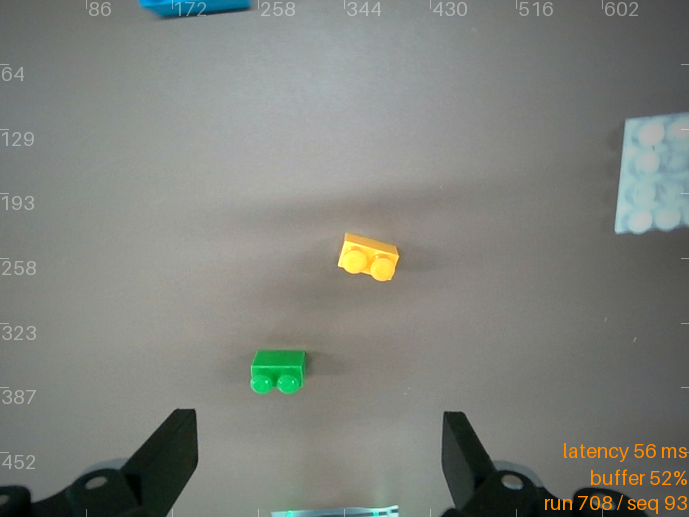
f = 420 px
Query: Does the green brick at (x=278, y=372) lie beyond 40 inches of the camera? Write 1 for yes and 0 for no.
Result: 0
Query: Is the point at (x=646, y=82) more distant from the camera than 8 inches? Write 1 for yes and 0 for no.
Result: 1
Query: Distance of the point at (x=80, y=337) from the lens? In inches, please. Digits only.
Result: 20.8
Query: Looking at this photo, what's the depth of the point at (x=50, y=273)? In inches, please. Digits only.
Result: 19.6
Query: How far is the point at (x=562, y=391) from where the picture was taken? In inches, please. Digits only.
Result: 22.2
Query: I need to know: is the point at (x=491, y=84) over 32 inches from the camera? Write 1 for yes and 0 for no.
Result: 0
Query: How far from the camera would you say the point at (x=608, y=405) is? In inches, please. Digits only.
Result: 22.6
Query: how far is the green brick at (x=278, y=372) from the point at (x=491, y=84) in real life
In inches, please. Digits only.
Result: 15.8
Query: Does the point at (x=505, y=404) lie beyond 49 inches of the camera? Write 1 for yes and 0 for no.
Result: 0
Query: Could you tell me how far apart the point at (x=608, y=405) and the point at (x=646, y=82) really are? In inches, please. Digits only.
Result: 16.3
